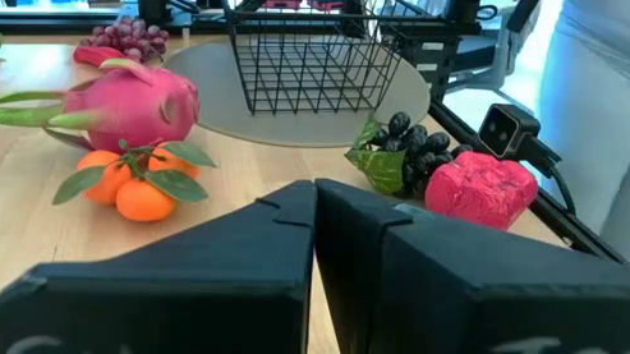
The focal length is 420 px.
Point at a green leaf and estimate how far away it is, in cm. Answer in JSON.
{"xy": [174, 182], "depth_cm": 31.4}
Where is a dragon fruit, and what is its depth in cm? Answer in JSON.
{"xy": [137, 105], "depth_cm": 35.0}
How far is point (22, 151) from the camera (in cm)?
39.3
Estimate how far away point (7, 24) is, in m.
0.708
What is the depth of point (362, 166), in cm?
36.1
